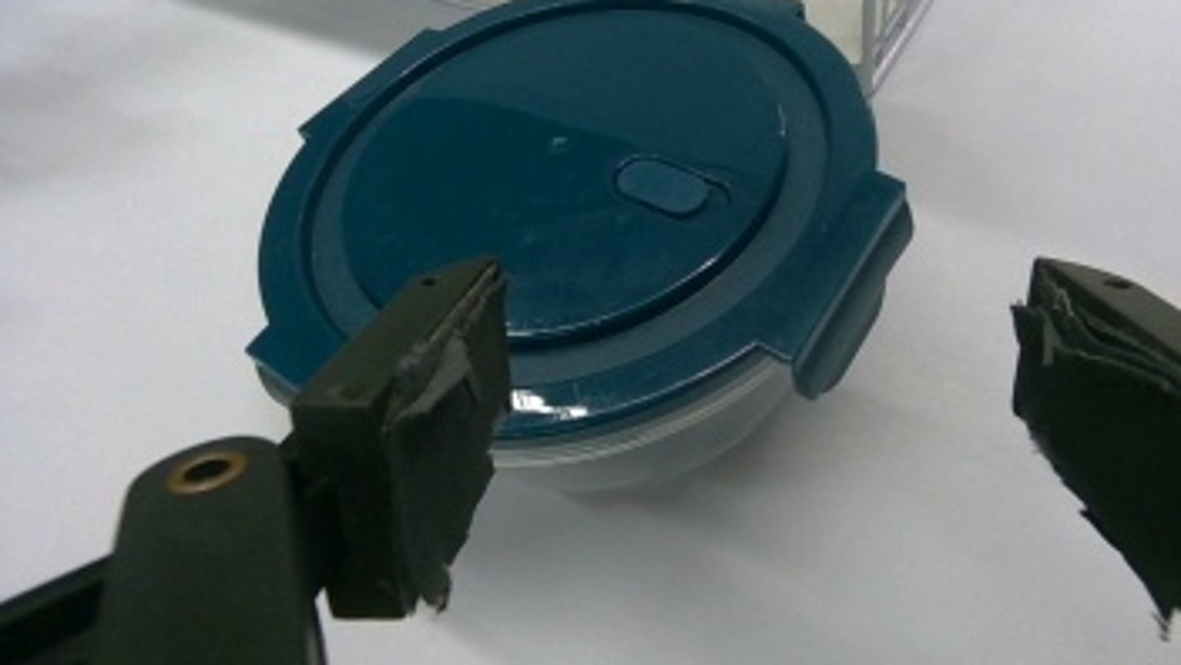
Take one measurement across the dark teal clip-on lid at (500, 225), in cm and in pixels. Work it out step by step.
True size ≈ 14.1 cm
Edges: (259, 268), (873, 159)
Size in pixels = √((873 - 259)² + (268 - 159)²) = 624 px
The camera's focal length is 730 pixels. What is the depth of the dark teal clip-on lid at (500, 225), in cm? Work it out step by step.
Distance = focal length · true size / size in pixels = 730 · 14.1 / 624 = 16.5 cm
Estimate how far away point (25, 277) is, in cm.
28.1
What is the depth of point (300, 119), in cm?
32.1
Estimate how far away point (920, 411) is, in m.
0.20
